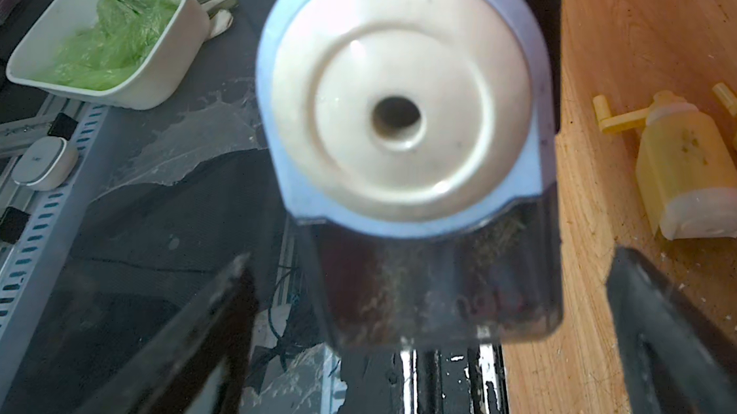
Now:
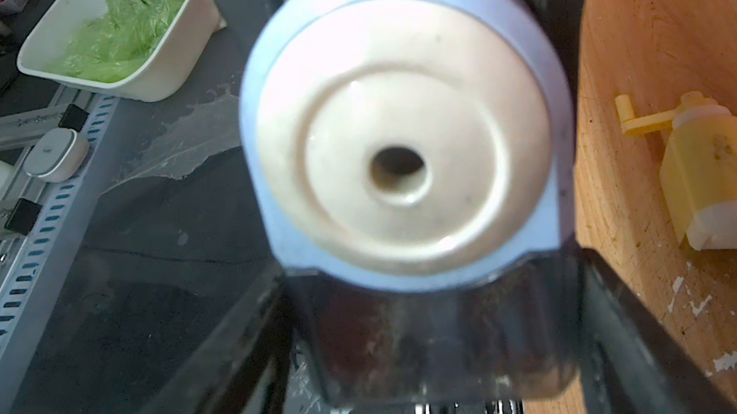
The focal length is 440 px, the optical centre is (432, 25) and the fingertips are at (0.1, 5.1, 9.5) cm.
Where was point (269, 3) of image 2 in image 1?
out of view
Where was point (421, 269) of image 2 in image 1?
[418, 214]
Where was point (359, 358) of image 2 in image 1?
[363, 312]
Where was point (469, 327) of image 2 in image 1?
[464, 274]
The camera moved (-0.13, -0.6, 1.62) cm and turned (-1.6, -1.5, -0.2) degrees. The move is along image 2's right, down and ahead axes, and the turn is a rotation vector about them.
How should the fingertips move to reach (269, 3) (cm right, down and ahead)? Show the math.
Same point in image 1: out of view, so can't triangulate
Depth ≈ 9.5 cm
Right of the camera = (x - centre x) × depth / focal length = (269 - 432) × 9.5 / 440 = -3.5 cm
Down from the camera = (y - centre y) × depth / focal length = (3 - 25) × 9.5 / 440 = -0.5 cm
From the fingertips = (right, down, depth) - fingertips = (-3.5, -0.5, 9.5) - (0.1, 5.1, 9.5) = (-3.6, -5.6, 0.0) cm
Between the fingers? no
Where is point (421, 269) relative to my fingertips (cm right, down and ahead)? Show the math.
Same point in image 1: (418, 214)
Lens distortion: small
Without the rotation = (418, 214) rotated by (1.6, 1.5, 0.2) degrees = (429, 199)
Parallax in y = 199 - 269 = -70 px
Pixels from centre = 199 - 25 = 174 px
Depth = (focal length × move down - pixels from centre × move ahead) / parallax = (440 × (-0.6) - 174 × 1.62) / (-70) = (-264 - 281.88) / (-70) = -545.88 / (-70) = 7.8 cm
Right of the camera ≈ -0.2 cm
Down from the camera ≈ 4.0 cm
From the fingertips = (right, down, depth) - fingertips = (-0.2, 4.0, 7.8) - (0.1, 5.1, 9.5) = (-0.3, -1.1, -1.7) cm
Between the fingers? maybe
